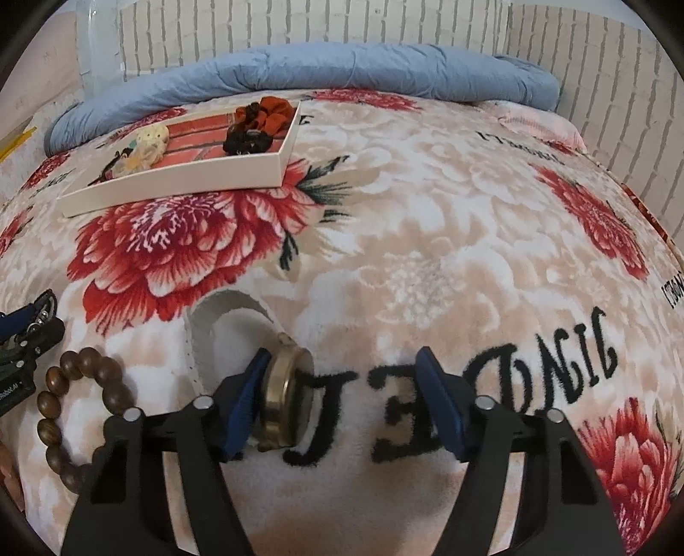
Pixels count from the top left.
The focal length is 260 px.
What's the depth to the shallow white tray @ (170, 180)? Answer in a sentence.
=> Seen from the camera, the shallow white tray @ (170, 180) lies at a depth of 7.9 inches.
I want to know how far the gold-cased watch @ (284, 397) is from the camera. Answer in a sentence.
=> In camera coordinates, the gold-cased watch @ (284, 397) has a depth of 3.1 inches.
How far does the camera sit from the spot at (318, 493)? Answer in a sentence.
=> The camera is separated from the spot at (318, 493) by 3.3 inches.
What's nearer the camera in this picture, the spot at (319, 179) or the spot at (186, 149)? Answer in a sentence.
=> Looking at the spot at (319, 179) and the spot at (186, 149), the camera sits closer to the spot at (319, 179).
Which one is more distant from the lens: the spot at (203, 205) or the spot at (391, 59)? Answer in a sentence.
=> Between the spot at (203, 205) and the spot at (391, 59), the greater distance from the camera belongs to the spot at (391, 59).
